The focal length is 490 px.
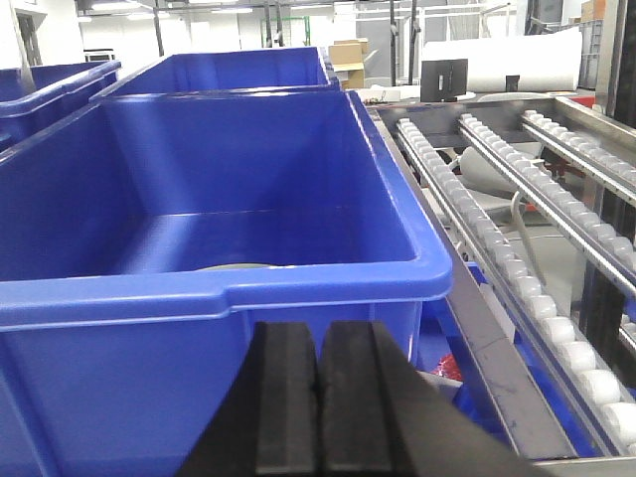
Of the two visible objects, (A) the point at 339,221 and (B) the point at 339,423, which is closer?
(B) the point at 339,423

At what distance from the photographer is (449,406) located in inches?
3.22

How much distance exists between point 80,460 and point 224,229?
1.273 feet

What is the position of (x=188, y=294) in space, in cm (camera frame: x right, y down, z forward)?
(-6.6, 3.7, 25.1)

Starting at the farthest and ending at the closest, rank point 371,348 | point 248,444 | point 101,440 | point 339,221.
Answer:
point 339,221
point 101,440
point 371,348
point 248,444

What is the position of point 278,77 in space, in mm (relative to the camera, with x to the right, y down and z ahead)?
(-81, -305, 1033)

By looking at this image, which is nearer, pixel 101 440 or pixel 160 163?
pixel 101 440

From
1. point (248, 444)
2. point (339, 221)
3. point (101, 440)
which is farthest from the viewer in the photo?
point (339, 221)

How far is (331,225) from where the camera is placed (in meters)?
0.665

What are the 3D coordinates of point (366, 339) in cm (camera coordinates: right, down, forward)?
(1.0, 2.5, 10.6)

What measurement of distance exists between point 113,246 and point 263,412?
0.591 m

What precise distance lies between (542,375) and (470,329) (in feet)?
0.314

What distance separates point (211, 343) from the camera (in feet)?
0.898

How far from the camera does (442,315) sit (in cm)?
46.3

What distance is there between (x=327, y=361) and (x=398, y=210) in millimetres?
228

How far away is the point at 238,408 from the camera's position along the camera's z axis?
8.5 centimetres

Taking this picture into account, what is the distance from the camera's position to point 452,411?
0.264 feet

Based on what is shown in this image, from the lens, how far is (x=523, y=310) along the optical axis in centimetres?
50.4

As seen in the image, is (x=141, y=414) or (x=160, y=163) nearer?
(x=141, y=414)

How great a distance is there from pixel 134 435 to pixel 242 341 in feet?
0.321

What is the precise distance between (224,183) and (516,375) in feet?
1.518

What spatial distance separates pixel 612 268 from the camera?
0.584m

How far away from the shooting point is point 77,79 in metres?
0.649
